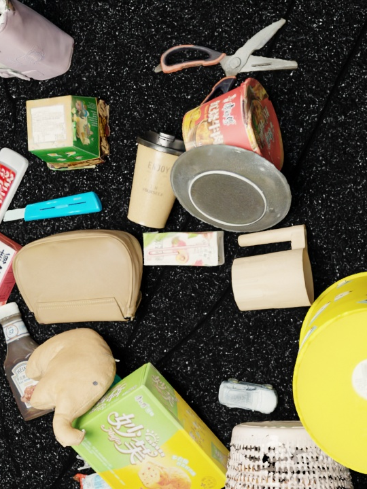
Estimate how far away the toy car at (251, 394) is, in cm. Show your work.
Edge pixels: (218, 391), (277, 401)
True span across the line of sight ≈ 9.1 cm
Span in the image = √((277 − 218)² + (401 − 391)²) = 60 px
Focal length ≈ 620 px
Depth = focal length × true span ÷ span in the image = 620 × 9.1 ÷ 60 = 94.0 cm
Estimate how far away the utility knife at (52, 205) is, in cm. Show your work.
Edge pixels: (4, 215), (100, 200)
True span across the line of sight ≈ 16.4 cm
Span in the image = √((100 − 4)² + (215 − 200)²) = 97 px
Depth = focal length × true span ÷ span in the image = 620 × 16.4 ÷ 97 = 104.8 cm
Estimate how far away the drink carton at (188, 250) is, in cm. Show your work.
Edge pixels: (143, 250), (223, 248)
True span across the line of sight ≈ 12.5 cm
Span in the image = √((223 − 143)² + (250 − 248)²) = 80 px
Depth = focal length × true span ÷ span in the image = 620 × 12.5 ÷ 80 = 96.9 cm
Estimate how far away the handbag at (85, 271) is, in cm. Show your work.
Edge pixels: (14, 274), (142, 274)
True span across the line of sight ≈ 20.4 cm
Span in the image = 142 − 14 = 128 px
Depth = focal length × true span ÷ span in the image = 620 × 20.4 ÷ 128 = 98.8 cm
